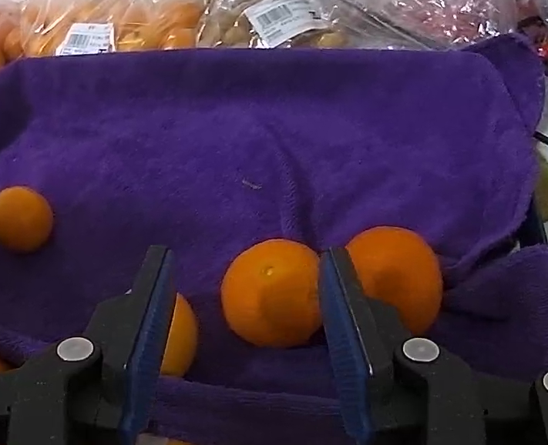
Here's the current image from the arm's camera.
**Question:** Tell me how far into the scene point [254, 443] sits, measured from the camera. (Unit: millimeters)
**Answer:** 139 mm

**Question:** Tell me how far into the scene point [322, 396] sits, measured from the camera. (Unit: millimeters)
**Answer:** 158 mm

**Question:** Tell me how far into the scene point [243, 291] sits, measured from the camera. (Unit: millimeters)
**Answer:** 165 mm

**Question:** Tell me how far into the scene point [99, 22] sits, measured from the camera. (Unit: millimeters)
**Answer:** 338 mm

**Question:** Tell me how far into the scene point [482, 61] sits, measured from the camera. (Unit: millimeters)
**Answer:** 238 mm

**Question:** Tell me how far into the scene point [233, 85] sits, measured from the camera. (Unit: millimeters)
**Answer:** 279 mm

